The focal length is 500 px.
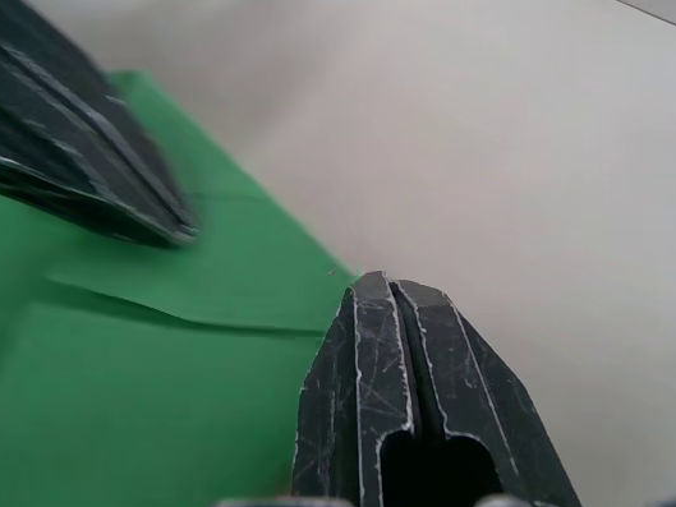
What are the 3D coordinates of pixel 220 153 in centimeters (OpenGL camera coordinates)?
(-3.0, 2.5, -12.6)

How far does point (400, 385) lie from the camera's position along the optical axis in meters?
0.063

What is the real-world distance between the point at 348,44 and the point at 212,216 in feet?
0.246

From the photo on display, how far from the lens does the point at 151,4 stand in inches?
6.23

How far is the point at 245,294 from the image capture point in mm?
106

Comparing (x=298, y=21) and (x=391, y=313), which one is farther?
(x=298, y=21)

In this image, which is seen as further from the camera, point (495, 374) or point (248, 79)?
point (248, 79)

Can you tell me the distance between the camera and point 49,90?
9.3 centimetres

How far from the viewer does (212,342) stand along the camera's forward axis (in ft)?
0.337

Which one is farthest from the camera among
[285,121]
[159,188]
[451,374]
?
[285,121]

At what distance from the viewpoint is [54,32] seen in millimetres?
97

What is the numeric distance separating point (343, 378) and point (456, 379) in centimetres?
1.5

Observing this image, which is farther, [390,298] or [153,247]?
[153,247]

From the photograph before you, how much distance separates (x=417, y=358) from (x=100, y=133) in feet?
0.242

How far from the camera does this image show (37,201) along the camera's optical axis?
0.333ft

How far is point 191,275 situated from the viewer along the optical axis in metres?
0.108

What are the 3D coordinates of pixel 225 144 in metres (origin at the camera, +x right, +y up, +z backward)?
(-0.029, 0.028, -0.128)

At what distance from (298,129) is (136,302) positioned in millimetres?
60

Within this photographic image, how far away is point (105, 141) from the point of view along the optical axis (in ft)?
0.320

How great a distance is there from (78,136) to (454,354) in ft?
0.257

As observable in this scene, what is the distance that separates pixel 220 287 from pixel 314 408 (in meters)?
0.050

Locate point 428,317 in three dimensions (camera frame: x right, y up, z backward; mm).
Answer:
(13, -9, -73)

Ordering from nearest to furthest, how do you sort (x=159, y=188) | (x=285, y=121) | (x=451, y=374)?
(x=451, y=374) < (x=159, y=188) < (x=285, y=121)
